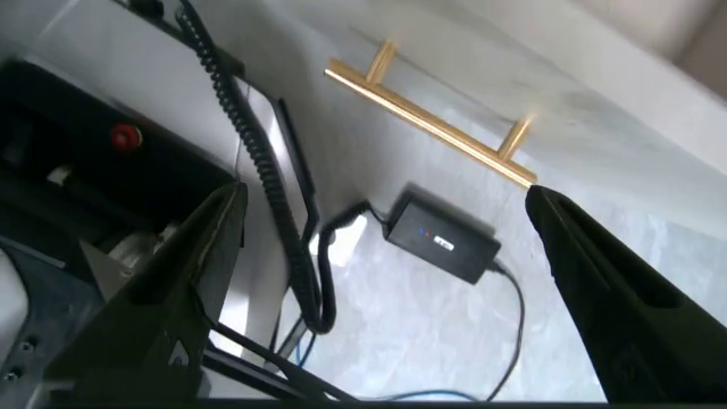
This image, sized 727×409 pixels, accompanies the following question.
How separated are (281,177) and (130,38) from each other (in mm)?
207

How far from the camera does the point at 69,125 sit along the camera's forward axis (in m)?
0.398

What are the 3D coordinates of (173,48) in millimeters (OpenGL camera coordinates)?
(-194, 159, -382)

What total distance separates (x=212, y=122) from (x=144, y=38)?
10.4 cm

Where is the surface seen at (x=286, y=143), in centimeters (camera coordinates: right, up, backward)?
(-8.4, 6.6, -41.8)

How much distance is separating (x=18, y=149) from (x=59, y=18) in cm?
13.8

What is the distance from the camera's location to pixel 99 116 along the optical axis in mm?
399

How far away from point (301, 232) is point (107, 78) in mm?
264

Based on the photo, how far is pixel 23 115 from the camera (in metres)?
0.389

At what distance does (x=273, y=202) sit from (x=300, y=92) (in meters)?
0.309

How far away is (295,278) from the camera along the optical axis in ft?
1.527

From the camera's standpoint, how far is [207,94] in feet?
1.297

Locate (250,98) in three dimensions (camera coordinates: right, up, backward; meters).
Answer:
(-0.119, 0.112, -0.399)

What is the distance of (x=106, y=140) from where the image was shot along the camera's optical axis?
0.403 m

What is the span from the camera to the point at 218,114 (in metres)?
0.401

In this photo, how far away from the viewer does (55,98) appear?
15.40 inches

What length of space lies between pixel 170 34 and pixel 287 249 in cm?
26.0

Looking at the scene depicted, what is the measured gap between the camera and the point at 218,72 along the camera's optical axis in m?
0.378
